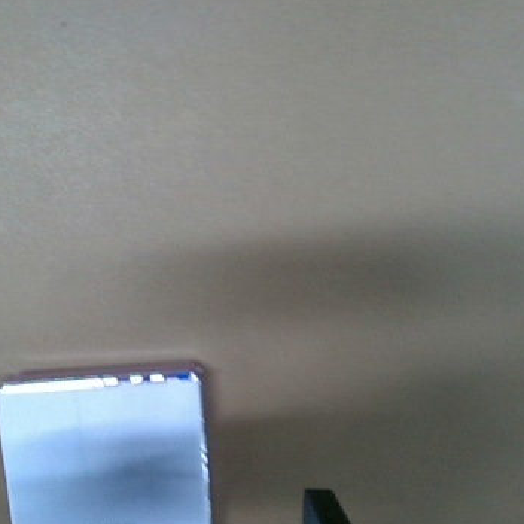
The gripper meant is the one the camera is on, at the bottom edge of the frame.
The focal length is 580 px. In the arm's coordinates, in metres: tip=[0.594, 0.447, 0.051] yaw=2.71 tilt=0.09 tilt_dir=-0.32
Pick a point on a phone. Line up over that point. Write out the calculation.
Phone: at (107, 480)
Where the gripper would land: (156, 448)
Gap right in the image ≈ -0.018 m
Gap up in the image ≈ -0.012 m
Image right, in the arm's axes = (cos(yaw), sin(yaw)) = (cos(2.71), sin(2.71)) = (-0.908, 0.418)
Image up, in the arm's axes = (-sin(yaw), cos(yaw)) = (-0.418, -0.908)
Move = gap right × image right + gap up × image up = -0.018 × (-0.908, 0.418) + (-0.012) × (-0.418, -0.908) = (0.021, 0.003) m
Target = tip + move = (0.594, 0.447) + (0.021, 0.003) = (0.615, 0.450) m
Length of the move = √(0.021² + 0.003²) = 0.021 m
Lined up already (within 0.02 m)? 0.021 ≥ 0.02, so no
